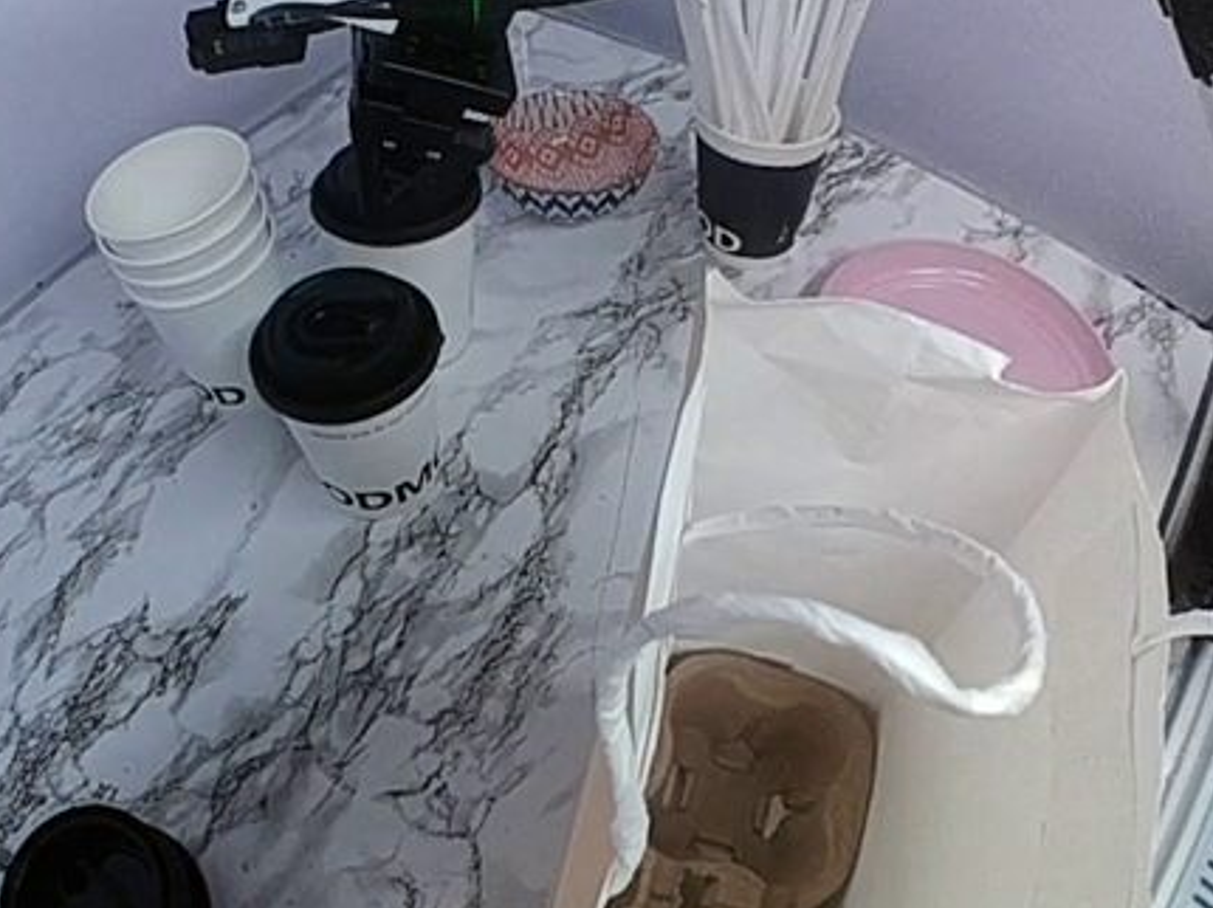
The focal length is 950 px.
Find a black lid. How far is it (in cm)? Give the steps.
Location: (351, 339)
Opposite edges: (252, 346), (441, 346)
Size in the image = 441 - 252 = 189 px
Actual size ~ 8.7 cm
Depth = focal length * actual size / size in the image = 950 * 8.7 / 189 = 43.7 cm
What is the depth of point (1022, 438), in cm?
20.6
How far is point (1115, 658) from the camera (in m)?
0.170
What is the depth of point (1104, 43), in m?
0.507
